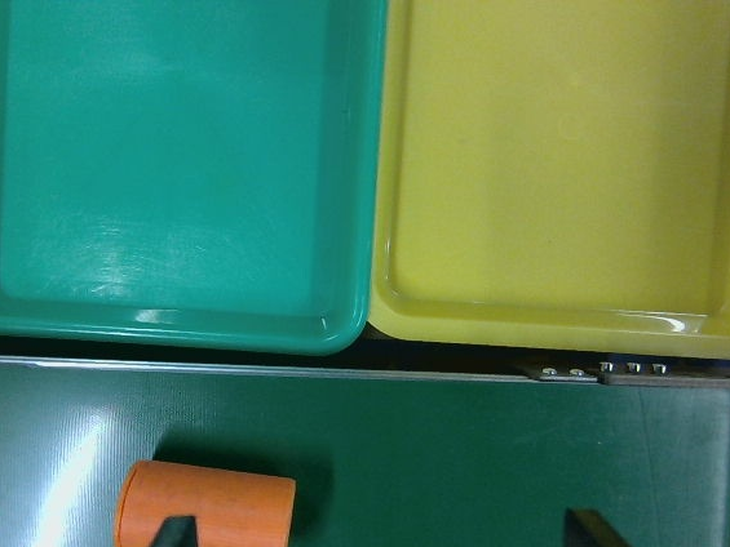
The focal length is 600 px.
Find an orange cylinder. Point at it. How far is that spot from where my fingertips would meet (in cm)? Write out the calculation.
Where the fingertips would meet: pixel (376, 525), depth ≈ 16.0 cm
Orange cylinder: pixel (242, 510), depth ≈ 28.2 cm
Ahead = object depth - fingertip depth = 28.2 - 16.0 = 12.2 cm
Right of the fingertips ≈ -5.4 cm
Down from the fingertips ≈ 3.7 cm
Distance = √(ahead² + right² + down²) = √(12.2² + (-5.4)² + 3.7²) = 13.8 cm
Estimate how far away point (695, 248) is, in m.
0.376
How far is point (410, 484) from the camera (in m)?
0.316
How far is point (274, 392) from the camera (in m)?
0.314
